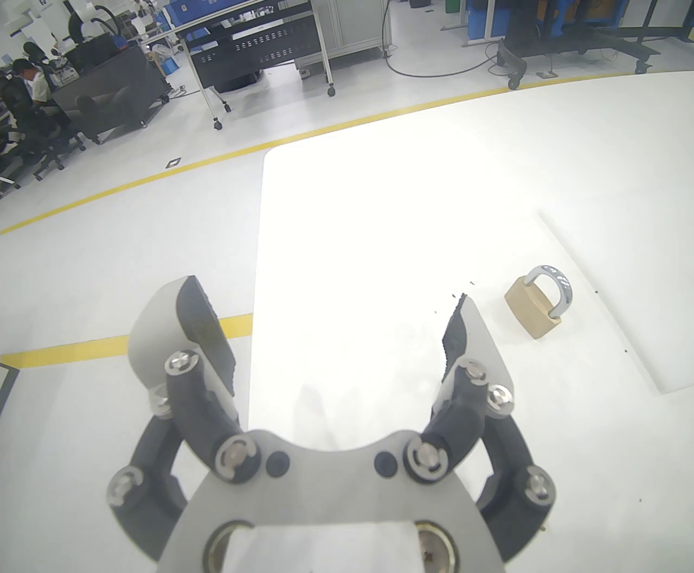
sensor-to-pixel (216,12) distance: 66 inches.
the small brass padlock located at (532,313) depth value: 8 inches.
depth offset pixel (512,46) relative to pixel (114,374): 23 inches.
pixel (569,158) camera range: 12 inches.
pixel (525,383)/pixel (265,123) farther from lens: Pixel (265,123).
direct distance the small brass padlock located at (532,313)–pixel (216,12): 104 inches.
